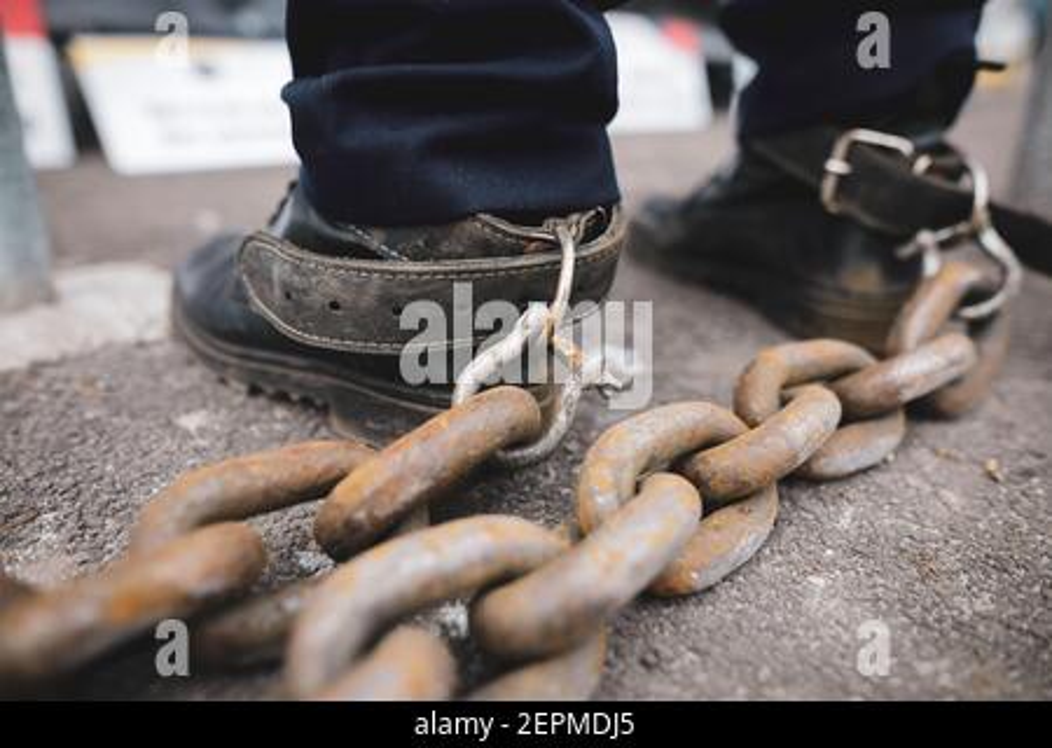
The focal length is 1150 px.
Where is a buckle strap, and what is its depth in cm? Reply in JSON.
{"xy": [398, 286], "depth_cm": 58.6}
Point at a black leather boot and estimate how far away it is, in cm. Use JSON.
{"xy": [361, 300], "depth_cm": 59.8}
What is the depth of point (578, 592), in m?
0.44
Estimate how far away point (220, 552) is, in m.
0.45
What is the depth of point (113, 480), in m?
0.61
